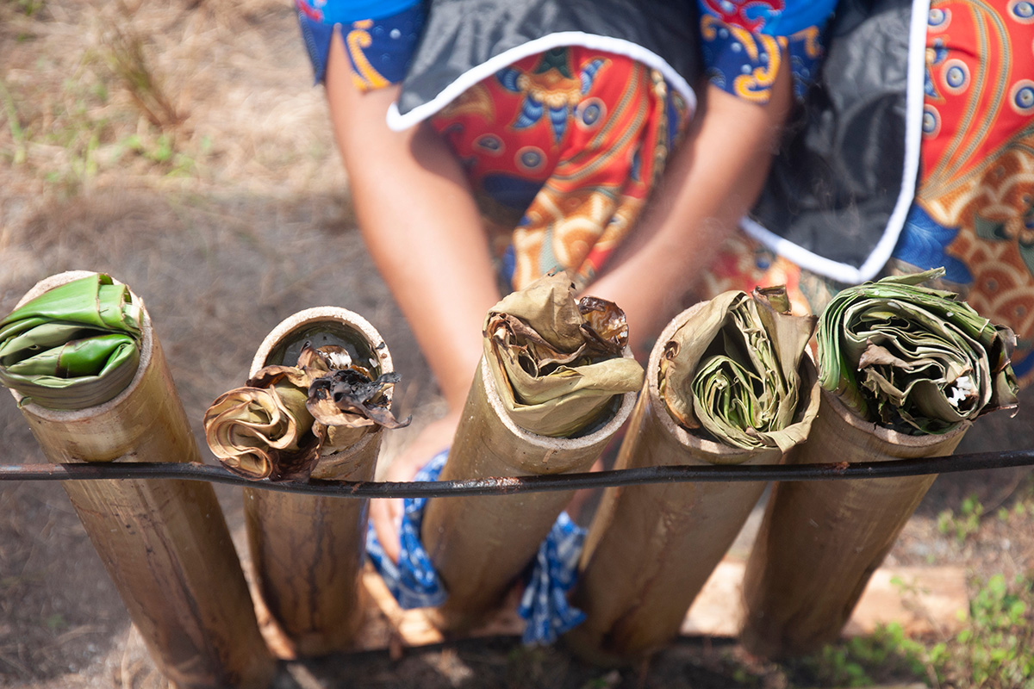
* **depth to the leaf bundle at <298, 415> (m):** 0.494
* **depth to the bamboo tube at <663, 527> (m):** 0.594
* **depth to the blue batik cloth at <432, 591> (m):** 0.674
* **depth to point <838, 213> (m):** 0.734
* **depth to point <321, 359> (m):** 0.504
